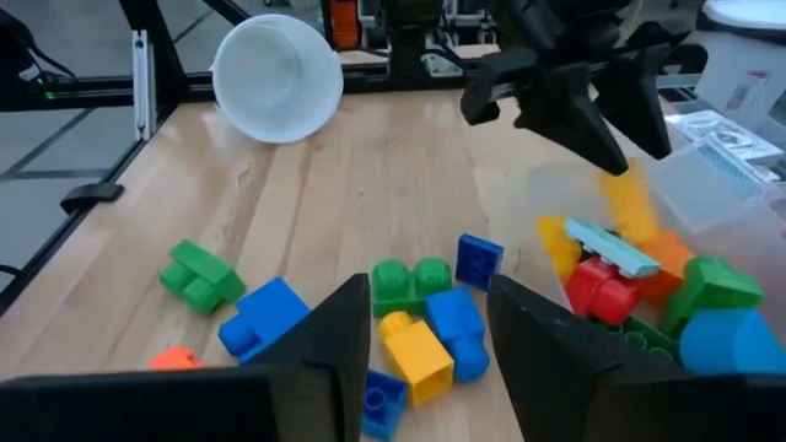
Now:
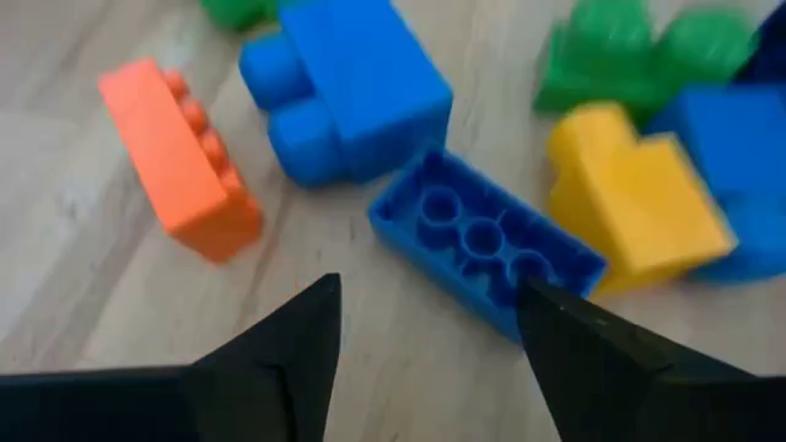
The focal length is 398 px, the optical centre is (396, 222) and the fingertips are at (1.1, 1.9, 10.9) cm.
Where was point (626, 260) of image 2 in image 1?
[409, 380]
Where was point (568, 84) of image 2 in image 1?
[381, 304]
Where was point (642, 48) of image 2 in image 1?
[406, 281]
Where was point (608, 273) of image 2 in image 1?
[410, 389]
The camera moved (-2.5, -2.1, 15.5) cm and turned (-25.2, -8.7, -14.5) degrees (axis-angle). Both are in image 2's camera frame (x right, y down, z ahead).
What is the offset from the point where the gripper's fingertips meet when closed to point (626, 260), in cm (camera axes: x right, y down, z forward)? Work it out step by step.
In image 1: (409, 380)
Lens distortion: small
With the camera's turn undone = (409, 380) rotated by (25.2, 8.7, 14.5) degrees = (451, 205)
Disparity in x = 451 - 626 = -175 px
Pixels from centre = 451 - 396 = 55 px
Depth = (focal length · move right - pixels from centre · move ahead) / disparity = (398 · (-2.5) - 55 · 15.5) / (-175) = (-995 - 852.5) / (-175) = -1847.5 / (-175) = 10.6 cm
Right of the camera = (x - centre x) · depth / focal length = (626 - 396) · 10.6 / 398 = 6.1 cm
Down from the camera = (y - centre y) · depth / focal length = (260 - 222) · 10.6 / 398 = 1.0 cm
From the fingertips = (right, down, depth) - fingertips = (6.1, 1.0, 10.6) - (1.1, 1.9, 10.9) = (5.0, -0.9, -0.3) cm
Between the fingers? no
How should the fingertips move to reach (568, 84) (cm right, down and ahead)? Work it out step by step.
In image 1: (381, 304)
Lens distortion: small
With the camera's turn undone = (381, 304) rotated by (25.2, 8.7, 14.5) degrees = (444, 129)
Disparity in x = 444 - 568 = -124 px
Pixels from centre = 444 - 396 = 48 px
Depth = (focal length · move right - pixels from centre · move ahead) / disparity = (398 · (-2.5) - 48 · 15.5) / (-124) = (-995 - 744) / (-124) = -1739 / (-124) = 14.0 cm
Right of the camera = (x - centre x) · depth / focal length = (568 - 396) · 14.0 / 398 = 6.1 cm
Down from the camera = (y - centre y) · depth / focal length = (84 - 222) · 14.0 / 398 = -4.9 cm
From the fingertips = (right, down, depth) - fingertips = (6.1, -4.9, 14.0) - (1.1, 1.9, 10.9) = (5.0, -6.8, 3.1) cm
Between the fingers? no
